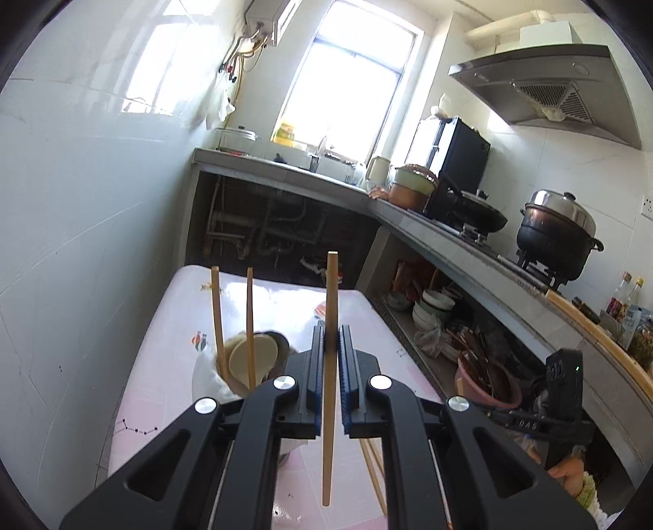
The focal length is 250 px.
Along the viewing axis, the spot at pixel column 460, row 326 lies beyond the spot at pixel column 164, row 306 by 44.8 cm.
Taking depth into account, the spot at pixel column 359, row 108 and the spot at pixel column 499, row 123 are 106.1 cm apart.
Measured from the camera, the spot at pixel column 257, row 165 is 109.8 cm away.
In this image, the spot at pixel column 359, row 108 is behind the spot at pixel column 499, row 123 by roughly 58.4 cm.
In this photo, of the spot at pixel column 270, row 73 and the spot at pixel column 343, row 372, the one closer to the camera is the spot at pixel column 343, row 372.
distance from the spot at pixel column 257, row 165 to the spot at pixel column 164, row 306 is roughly 87.1 cm
